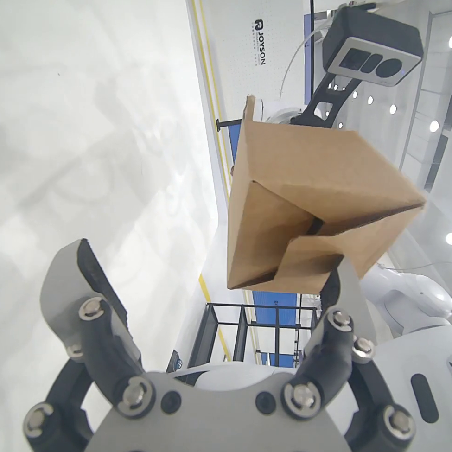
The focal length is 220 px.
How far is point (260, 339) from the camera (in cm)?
415.5
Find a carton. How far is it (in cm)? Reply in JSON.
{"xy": [308, 206], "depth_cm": 9.8}
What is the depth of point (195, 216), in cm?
51.5
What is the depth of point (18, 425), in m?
0.14
